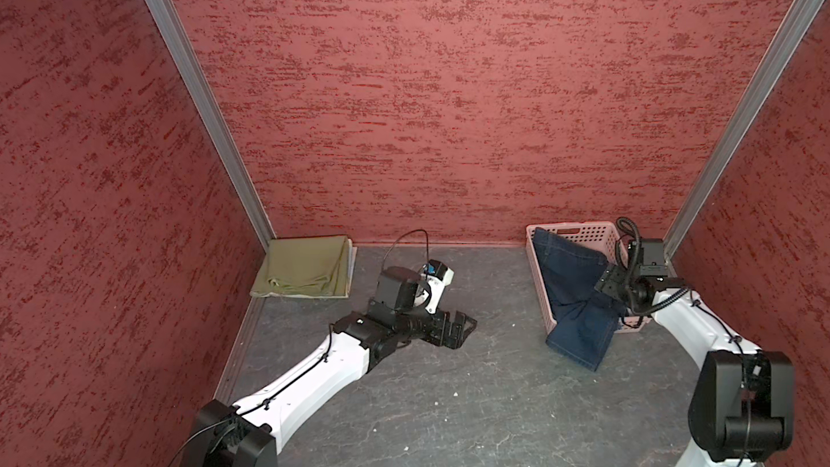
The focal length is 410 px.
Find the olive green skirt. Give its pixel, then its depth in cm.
(310, 266), 110.4 cm
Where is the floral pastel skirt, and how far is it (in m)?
(352, 251), 1.214 m
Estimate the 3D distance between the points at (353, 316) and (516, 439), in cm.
47.2
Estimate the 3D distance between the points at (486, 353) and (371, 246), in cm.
48.9
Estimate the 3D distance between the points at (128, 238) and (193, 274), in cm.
19.5
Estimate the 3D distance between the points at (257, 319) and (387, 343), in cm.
62.2
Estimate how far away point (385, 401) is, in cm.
92.8
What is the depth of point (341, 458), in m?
0.849
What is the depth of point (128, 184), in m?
0.717
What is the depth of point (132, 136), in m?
0.729
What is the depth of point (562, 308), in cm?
99.7
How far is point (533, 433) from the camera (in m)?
0.890
